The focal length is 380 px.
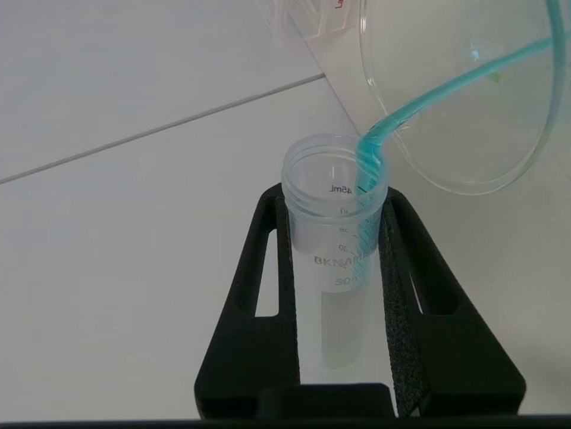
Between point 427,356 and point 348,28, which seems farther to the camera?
point 348,28

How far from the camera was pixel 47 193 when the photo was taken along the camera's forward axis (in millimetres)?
364

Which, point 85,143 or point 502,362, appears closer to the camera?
point 502,362

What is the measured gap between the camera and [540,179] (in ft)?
0.759

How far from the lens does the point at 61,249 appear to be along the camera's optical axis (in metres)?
0.348

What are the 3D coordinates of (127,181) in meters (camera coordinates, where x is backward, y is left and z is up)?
(-0.374, 0.151, 0.032)

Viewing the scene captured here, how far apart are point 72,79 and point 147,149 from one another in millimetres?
116

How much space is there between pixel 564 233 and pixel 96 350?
0.357 meters

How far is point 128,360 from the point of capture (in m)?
0.321

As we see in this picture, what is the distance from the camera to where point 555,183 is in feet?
0.728

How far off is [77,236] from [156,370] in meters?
0.139

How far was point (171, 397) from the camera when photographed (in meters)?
0.314

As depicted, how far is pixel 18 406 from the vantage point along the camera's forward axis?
30.6 cm

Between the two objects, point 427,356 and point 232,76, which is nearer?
point 427,356

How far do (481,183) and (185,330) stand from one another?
26.8cm

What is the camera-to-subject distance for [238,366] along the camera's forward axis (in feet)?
0.234

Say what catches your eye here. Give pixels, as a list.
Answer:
- clear test tube (335,214)

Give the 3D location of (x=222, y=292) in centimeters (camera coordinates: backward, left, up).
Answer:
(-34.5, 5.5, -6.9)
